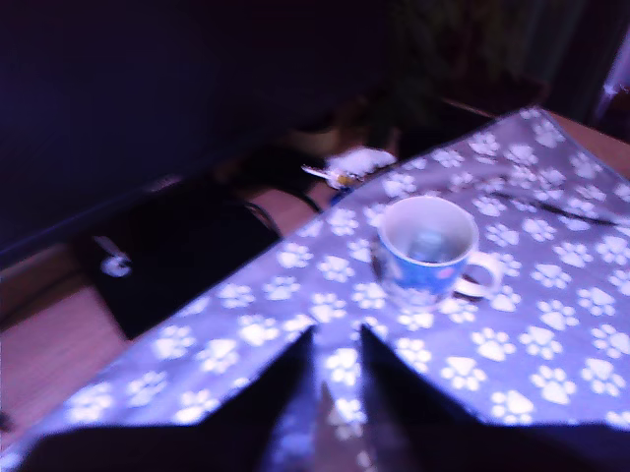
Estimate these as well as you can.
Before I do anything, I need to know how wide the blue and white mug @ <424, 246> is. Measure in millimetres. Approx. 93 millimetres.
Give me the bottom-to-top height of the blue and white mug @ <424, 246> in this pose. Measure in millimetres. Approx. 78 millimetres.
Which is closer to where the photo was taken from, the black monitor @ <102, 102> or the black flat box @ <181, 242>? The black monitor.
